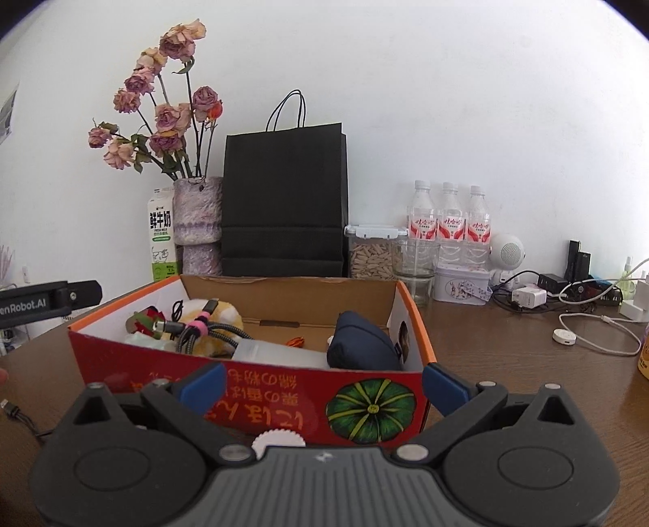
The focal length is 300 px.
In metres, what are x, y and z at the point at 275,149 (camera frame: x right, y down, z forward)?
(-0.099, -0.282, 0.545)

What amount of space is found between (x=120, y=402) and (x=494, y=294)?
0.632 m

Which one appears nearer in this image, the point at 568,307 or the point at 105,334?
the point at 105,334

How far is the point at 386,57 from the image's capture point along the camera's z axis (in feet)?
1.756

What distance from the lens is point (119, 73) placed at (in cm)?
63.7

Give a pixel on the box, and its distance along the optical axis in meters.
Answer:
[252, 389], 0.195 meters

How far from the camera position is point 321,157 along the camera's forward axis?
20.71 inches

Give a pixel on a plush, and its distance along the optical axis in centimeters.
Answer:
(227,314), 32.1 centimeters

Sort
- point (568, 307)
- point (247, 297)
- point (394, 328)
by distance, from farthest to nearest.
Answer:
point (568, 307) > point (247, 297) > point (394, 328)

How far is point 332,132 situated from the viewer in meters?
0.507

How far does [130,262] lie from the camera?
2.670 ft

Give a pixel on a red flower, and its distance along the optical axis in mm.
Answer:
(148, 318), 302 mm

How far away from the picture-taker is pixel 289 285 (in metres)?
0.412

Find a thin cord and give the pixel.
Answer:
(18, 418)

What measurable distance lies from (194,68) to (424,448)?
0.940 metres

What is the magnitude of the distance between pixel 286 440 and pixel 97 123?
115.3cm

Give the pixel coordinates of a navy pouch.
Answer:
(363, 345)

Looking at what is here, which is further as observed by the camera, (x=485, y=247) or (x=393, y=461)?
(x=485, y=247)

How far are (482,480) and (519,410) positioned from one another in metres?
0.041

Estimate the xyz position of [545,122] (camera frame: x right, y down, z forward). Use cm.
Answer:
(53.6, -41.5, 50.0)

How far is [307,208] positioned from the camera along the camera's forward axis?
55.8cm

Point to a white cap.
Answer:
(278, 442)

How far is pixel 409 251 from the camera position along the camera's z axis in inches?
21.25
